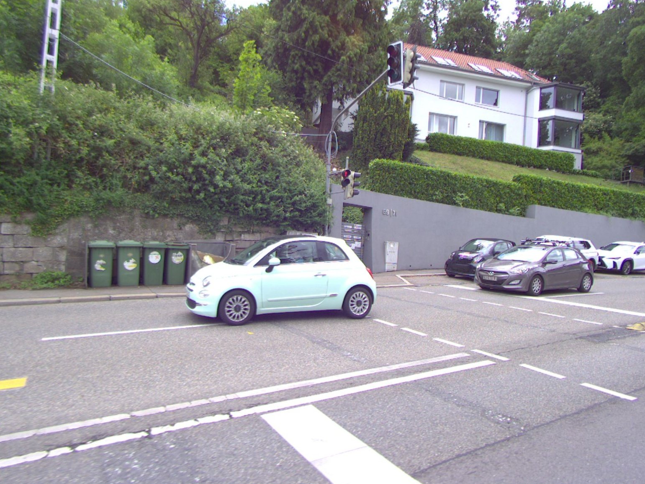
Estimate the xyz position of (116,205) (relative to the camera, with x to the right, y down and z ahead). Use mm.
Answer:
(-5215, -896, 10152)

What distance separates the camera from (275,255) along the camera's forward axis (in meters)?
7.05

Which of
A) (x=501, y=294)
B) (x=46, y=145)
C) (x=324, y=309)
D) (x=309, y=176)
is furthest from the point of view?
(x=309, y=176)

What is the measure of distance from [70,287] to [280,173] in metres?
6.60

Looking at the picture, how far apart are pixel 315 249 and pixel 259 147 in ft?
21.5

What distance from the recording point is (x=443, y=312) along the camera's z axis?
27.3ft

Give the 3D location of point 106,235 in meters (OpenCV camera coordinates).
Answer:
(-5.43, -0.15, 10.05)

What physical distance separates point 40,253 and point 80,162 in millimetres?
2331

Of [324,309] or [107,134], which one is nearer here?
[324,309]

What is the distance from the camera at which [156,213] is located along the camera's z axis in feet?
35.1

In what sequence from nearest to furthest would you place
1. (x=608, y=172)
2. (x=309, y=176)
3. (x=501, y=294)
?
(x=501, y=294) < (x=309, y=176) < (x=608, y=172)

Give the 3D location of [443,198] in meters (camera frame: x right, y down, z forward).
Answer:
(5.66, -1.96, 19.79)

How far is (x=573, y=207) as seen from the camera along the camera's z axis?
78.9 feet

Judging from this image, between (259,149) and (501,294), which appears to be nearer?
(501,294)

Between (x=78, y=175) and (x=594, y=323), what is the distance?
11596mm

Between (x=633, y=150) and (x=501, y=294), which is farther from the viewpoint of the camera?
(x=633, y=150)

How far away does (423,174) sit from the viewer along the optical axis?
19136 millimetres

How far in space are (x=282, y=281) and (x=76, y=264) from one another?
5954mm

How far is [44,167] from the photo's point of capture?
30.8 feet

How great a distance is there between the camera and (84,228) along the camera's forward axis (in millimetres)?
9761

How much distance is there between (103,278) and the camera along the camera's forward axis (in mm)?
9374

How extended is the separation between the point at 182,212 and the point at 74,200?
260cm

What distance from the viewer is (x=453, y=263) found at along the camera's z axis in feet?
52.3
